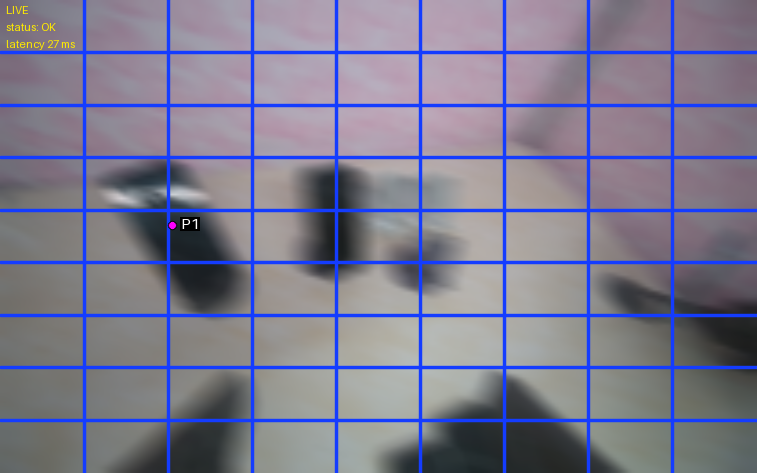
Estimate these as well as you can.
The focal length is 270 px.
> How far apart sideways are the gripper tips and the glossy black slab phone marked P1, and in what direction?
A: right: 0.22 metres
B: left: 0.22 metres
B
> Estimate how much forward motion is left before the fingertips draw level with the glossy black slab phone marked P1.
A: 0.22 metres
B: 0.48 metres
A
